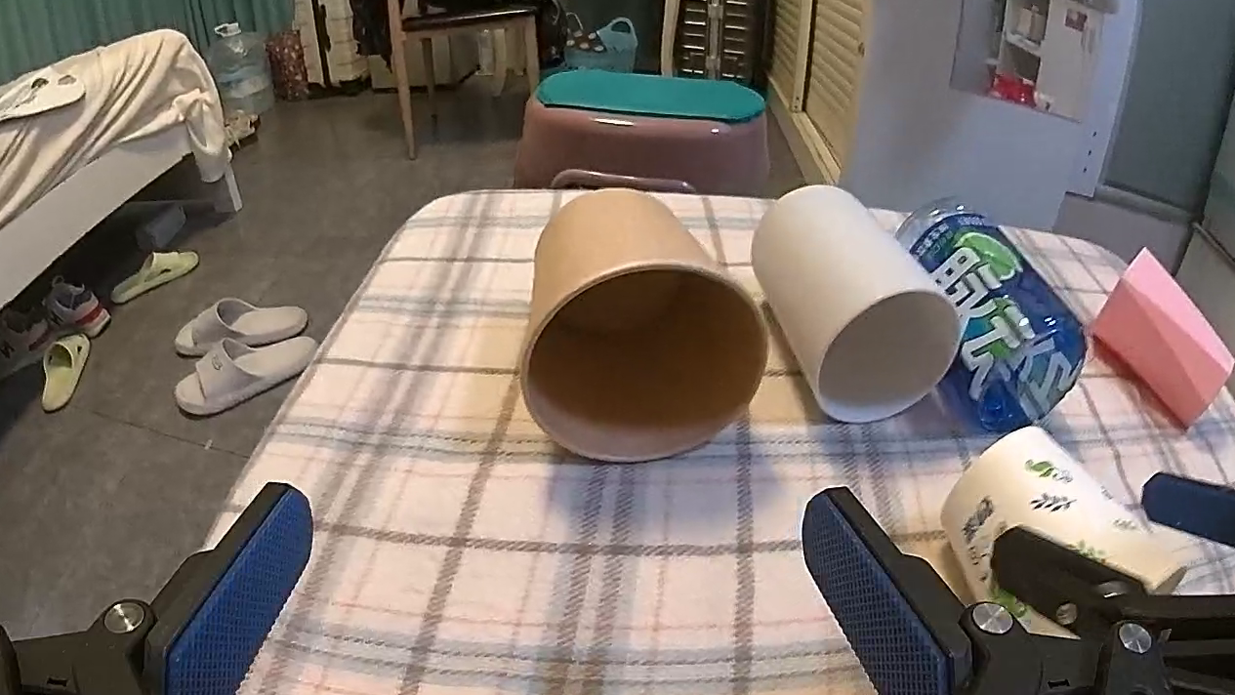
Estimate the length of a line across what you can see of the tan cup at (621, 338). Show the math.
True size ≈ 8.5 cm
Opposite edges: (536, 420), (708, 256)
Apparent size = √((708 - 536)² + (420 - 256)²) = 238 px
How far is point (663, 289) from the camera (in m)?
0.255
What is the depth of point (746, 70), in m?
2.115
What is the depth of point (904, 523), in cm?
19.3
